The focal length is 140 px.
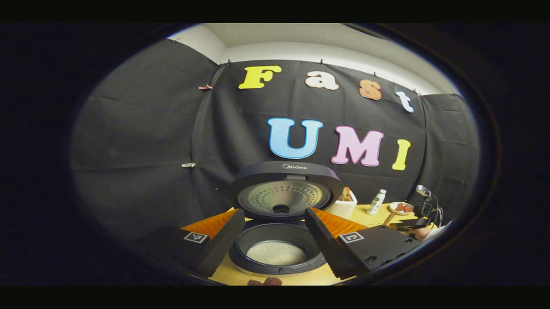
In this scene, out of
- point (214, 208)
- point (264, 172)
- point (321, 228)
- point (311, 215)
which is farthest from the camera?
point (214, 208)

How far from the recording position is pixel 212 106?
2.840 feet

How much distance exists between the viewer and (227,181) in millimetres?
916

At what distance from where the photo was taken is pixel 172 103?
652mm

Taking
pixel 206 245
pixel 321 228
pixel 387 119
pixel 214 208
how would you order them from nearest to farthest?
pixel 206 245 < pixel 321 228 < pixel 387 119 < pixel 214 208

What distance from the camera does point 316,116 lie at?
2.619 feet

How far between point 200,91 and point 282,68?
644mm

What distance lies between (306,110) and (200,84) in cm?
82.9

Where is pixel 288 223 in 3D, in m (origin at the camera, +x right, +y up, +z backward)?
(0.038, -0.224, -0.354)

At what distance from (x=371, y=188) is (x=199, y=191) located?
1.28 m

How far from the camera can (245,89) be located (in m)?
0.83

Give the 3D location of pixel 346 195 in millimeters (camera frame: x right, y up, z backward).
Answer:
(338, -213, -561)

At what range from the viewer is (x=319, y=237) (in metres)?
0.09

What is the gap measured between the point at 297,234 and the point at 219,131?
0.84 meters

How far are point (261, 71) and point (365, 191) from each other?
119.1 centimetres

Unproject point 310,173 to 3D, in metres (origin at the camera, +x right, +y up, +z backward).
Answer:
(0.060, -0.034, -0.225)

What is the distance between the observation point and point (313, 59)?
0.77m

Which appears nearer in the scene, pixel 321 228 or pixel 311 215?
pixel 321 228

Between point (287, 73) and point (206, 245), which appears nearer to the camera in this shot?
point (206, 245)

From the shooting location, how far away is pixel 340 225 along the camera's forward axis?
3.68 inches

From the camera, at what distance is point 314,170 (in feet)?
0.76

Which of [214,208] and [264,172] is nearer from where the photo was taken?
[264,172]

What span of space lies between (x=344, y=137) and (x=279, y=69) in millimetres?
691
